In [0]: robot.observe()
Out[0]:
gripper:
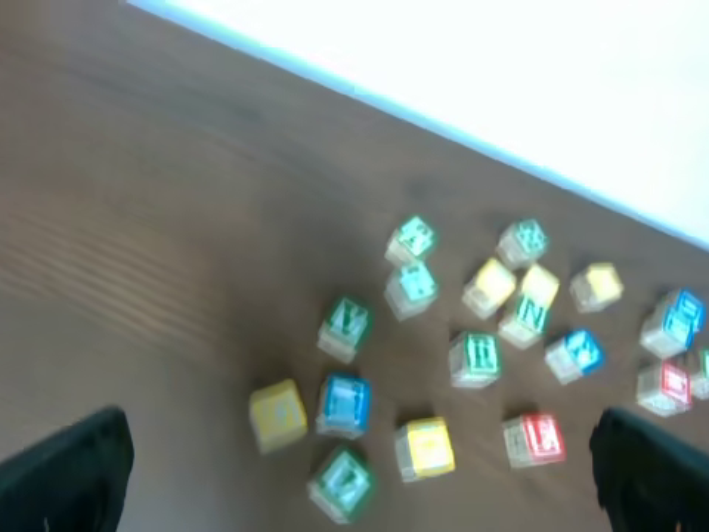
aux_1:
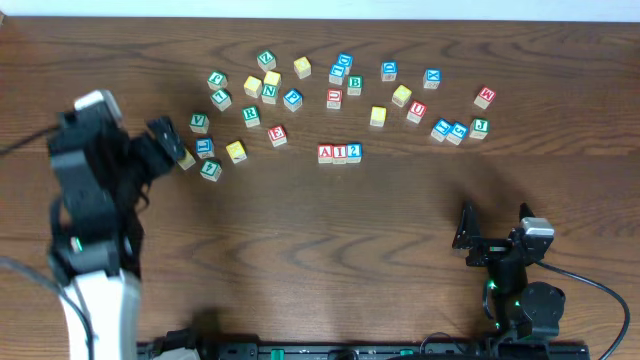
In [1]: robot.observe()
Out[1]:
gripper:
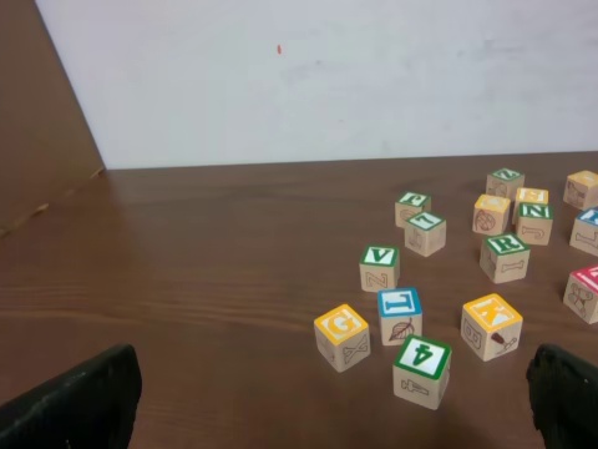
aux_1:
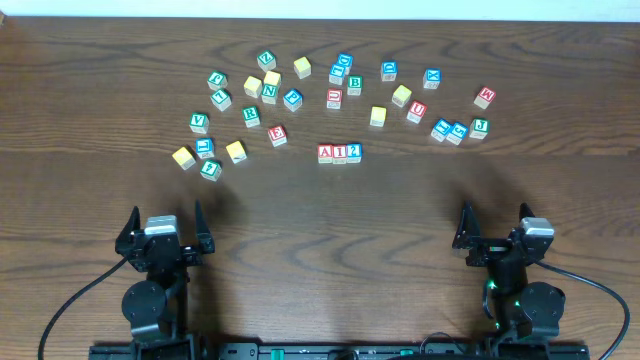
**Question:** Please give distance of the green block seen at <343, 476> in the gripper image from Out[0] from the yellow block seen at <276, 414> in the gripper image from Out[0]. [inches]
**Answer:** approximately 2.3 inches

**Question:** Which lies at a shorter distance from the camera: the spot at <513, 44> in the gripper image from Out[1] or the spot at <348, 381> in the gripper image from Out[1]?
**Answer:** the spot at <348, 381> in the gripper image from Out[1]

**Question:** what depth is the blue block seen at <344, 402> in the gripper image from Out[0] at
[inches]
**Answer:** approximately 13.0 inches

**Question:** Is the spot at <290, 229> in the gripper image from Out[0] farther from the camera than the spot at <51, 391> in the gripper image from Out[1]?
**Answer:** yes

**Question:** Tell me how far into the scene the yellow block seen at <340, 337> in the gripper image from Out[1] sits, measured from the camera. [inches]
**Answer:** approximately 11.0 inches

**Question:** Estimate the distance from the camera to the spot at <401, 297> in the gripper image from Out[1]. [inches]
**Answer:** approximately 11.8 inches

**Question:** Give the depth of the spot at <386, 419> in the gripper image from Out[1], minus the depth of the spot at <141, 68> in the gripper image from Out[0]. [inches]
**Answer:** -9.2 inches

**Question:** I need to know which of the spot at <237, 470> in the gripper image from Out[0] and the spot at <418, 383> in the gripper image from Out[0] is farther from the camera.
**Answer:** the spot at <418, 383> in the gripper image from Out[0]

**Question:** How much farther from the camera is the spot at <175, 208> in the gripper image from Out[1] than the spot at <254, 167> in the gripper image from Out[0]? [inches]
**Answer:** 4.2 inches

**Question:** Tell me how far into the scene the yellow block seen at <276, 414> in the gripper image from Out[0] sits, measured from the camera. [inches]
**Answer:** approximately 12.5 inches

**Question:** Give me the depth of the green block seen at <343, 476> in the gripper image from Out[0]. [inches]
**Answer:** approximately 12.1 inches

